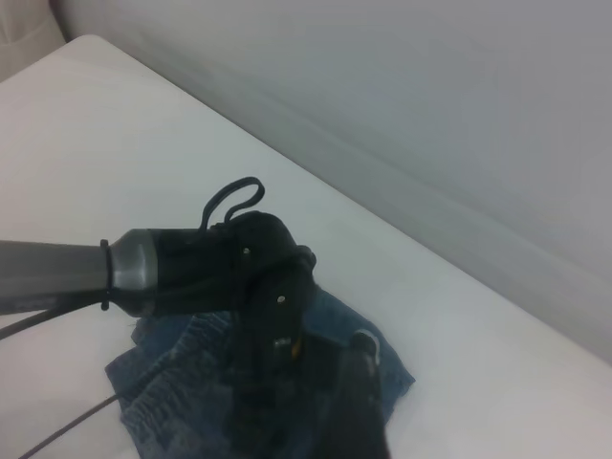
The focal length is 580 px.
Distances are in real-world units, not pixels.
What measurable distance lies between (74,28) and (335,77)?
613mm

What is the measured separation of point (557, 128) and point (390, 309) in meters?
0.277

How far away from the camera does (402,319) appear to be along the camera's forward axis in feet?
2.314

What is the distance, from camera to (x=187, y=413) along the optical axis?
0.598 m

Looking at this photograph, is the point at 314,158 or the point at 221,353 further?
the point at 314,158

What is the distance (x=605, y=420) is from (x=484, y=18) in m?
0.444

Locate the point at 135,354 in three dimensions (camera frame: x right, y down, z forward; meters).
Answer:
(-0.182, 0.131, 0.642)

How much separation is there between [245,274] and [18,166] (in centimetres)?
54.6

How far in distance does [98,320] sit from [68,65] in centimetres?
48.1

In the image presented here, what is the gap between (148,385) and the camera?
617 millimetres

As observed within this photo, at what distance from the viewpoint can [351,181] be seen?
872 mm

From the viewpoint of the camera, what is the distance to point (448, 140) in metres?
0.690

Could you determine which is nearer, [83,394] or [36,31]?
[83,394]

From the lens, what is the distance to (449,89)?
2.091 feet

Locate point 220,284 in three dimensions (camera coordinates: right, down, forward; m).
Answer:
(-0.060, 0.037, 0.433)

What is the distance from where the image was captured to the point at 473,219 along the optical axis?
760 mm

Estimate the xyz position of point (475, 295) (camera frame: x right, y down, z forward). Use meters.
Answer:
(0.217, 0.076, 0.726)

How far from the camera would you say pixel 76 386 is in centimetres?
64.6

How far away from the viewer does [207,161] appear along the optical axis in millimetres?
845

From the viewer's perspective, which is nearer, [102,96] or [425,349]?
[425,349]

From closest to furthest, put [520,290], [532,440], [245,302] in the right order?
[245,302] < [532,440] < [520,290]

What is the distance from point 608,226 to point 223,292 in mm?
438

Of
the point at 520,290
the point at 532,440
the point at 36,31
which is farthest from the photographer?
the point at 36,31
